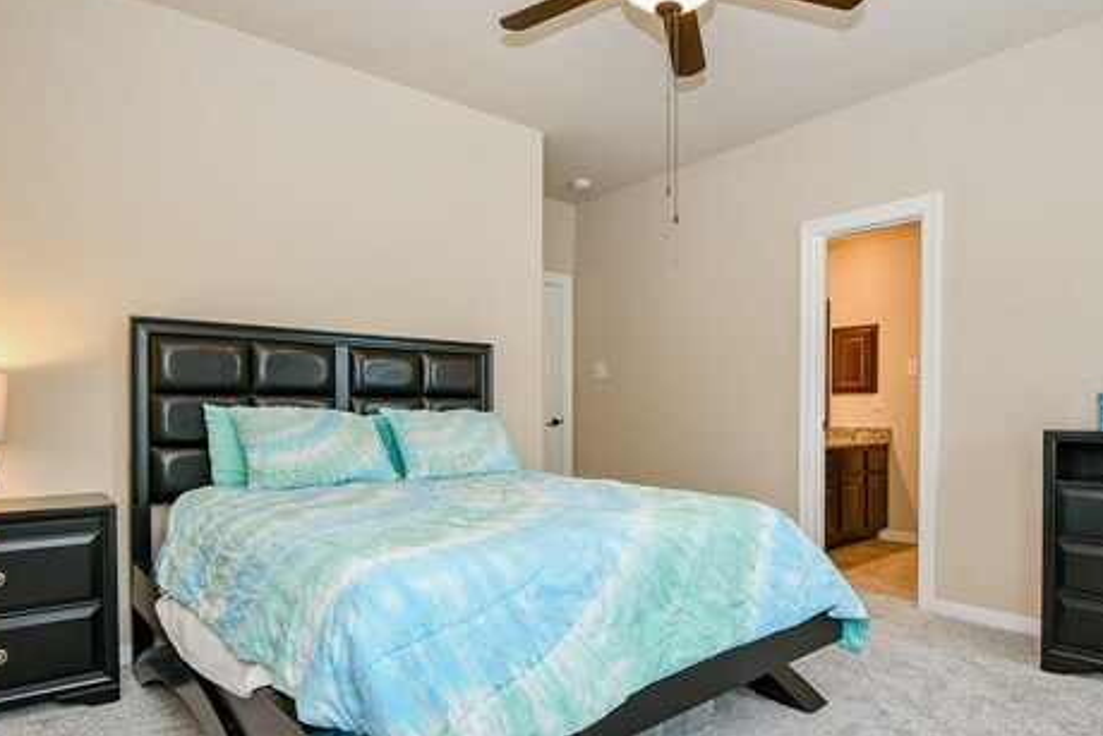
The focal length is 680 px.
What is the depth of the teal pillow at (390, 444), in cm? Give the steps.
Edge pixels: (377, 411), (404, 477)
Physical span: about 33.3 cm
Apparent span = sqrt((404 - 377)^2 + (477 - 411)^2) = 71 px
Distance from the camera = focal length * physical span / apparent span = 680 * 33.3 / 71 = 318.9 cm
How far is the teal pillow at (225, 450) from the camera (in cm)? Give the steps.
Edge pixels: (220, 404), (230, 487)
Physical span: about 34.4 cm
Apparent span = sqrt((230 - 220)^2 + (487 - 404)^2) = 84 px
Distance from the camera = focal length * physical span / apparent span = 680 * 34.4 / 84 = 278.5 cm
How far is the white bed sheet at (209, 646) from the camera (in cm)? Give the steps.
Edge pixels: (156, 600), (268, 687)
Physical span: about 39.6 cm
Apparent span = sqrt((268 - 156)^2 + (687 - 600)^2) = 142 px
Distance from the camera = focal length * physical span / apparent span = 680 * 39.6 / 142 = 189.6 cm
